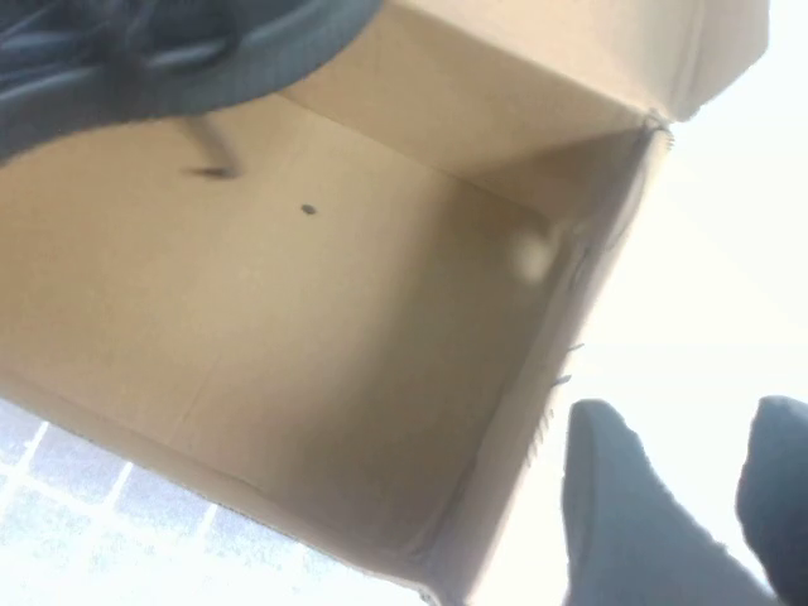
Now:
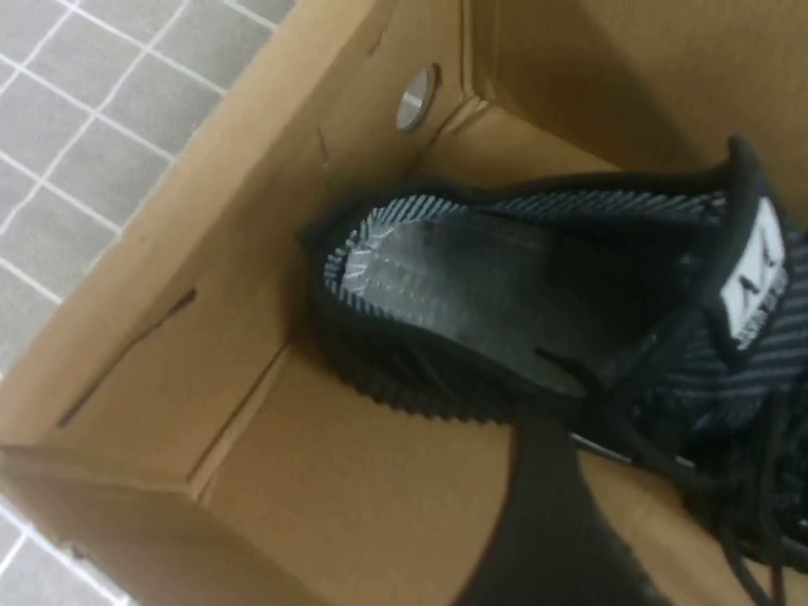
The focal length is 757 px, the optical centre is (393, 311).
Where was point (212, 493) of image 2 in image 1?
out of view
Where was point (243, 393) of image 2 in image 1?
out of view
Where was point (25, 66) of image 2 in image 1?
out of view
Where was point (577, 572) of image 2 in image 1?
on the gripper
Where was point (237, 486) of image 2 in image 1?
out of view
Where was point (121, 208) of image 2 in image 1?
out of view
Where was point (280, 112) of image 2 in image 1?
out of view
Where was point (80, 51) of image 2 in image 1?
out of view
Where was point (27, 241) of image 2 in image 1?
out of view
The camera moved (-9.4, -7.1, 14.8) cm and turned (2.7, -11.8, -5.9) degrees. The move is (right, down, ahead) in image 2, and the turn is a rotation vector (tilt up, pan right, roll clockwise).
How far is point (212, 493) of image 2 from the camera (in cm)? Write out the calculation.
In image 1: out of view, so can't triangulate
Depth ≈ 29.1 cm
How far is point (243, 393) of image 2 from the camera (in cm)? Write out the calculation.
In image 1: out of view, so can't triangulate
Depth ≈ 28.9 cm
